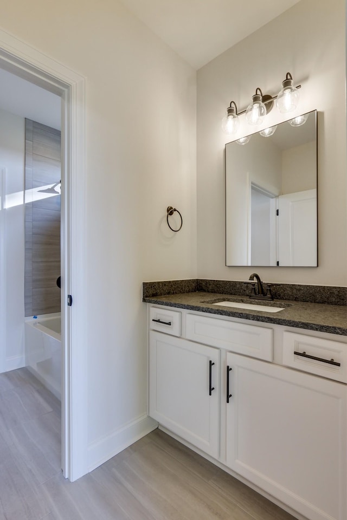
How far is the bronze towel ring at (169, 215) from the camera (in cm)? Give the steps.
Edges: (174, 207), (174, 232)
Real size ~ 19.1 cm
Size in pixels = 232 - 207 = 25 px
Focal length ~ 260 px
Distance = focal length * real size / size in pixels = 260 * 19.1 / 25 = 198.6 cm
